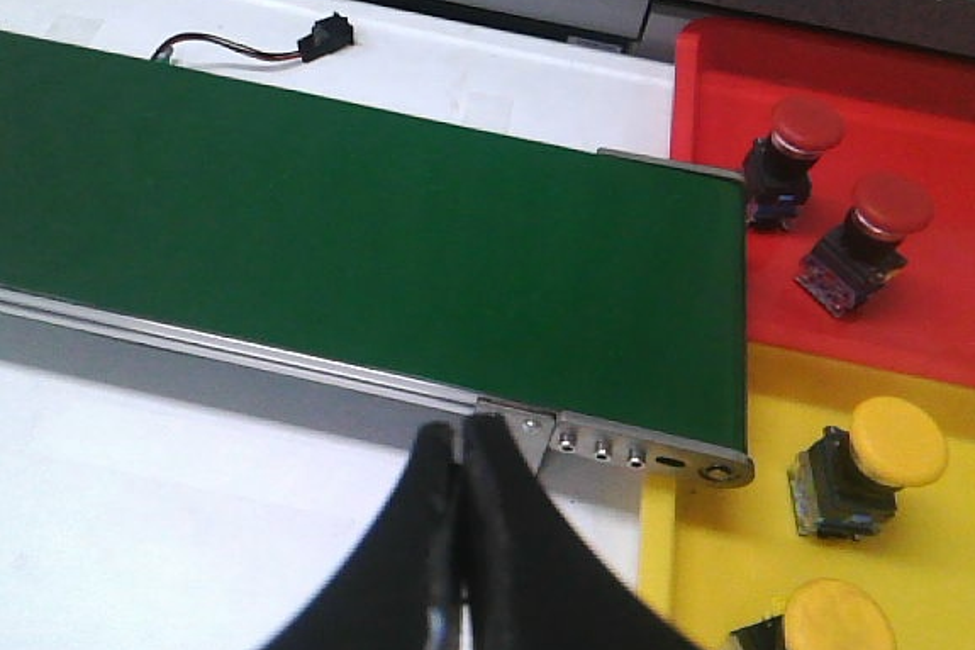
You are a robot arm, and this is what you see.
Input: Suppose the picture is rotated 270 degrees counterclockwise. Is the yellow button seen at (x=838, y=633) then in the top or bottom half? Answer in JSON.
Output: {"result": "bottom"}
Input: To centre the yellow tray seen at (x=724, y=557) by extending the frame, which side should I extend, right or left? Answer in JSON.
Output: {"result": "right"}
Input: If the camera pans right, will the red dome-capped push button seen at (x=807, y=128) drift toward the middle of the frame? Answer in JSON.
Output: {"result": "yes"}
